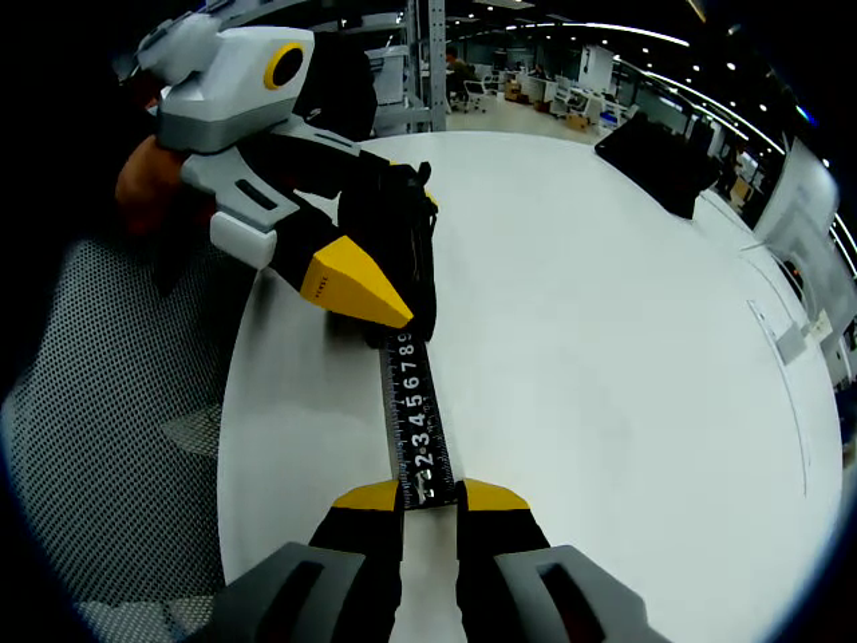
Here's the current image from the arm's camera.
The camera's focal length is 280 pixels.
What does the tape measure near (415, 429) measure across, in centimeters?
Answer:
2.4 centimeters
